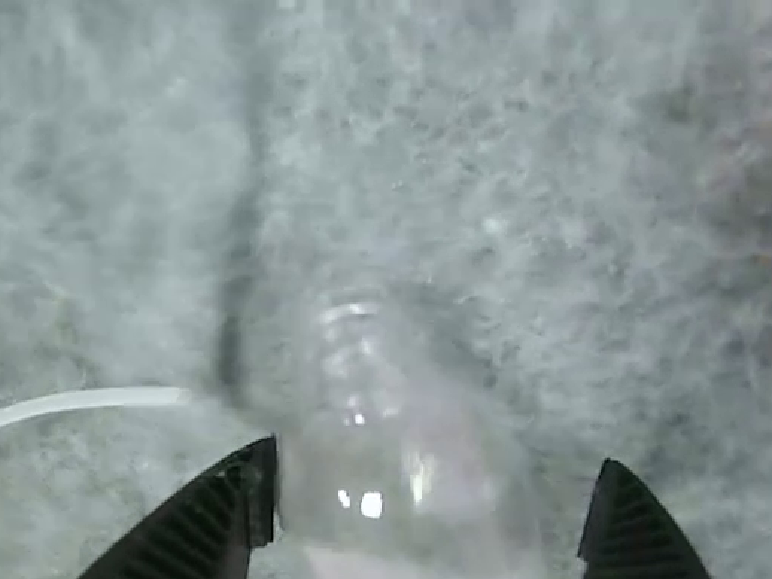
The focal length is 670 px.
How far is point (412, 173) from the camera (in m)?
0.121
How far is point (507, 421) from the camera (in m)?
0.141
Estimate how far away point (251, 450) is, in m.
0.135
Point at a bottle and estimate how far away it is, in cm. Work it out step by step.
Pixel: (406, 497)
Endpoints: (284, 529), (528, 488)
Apparent size = √((528 − 284)² + (529 − 488)²) = 247 px
Physical size ≈ 5.4 cm
Distance = focal length × physical size / apparent size = 670 × 5.4 / 247 = 14.6 cm
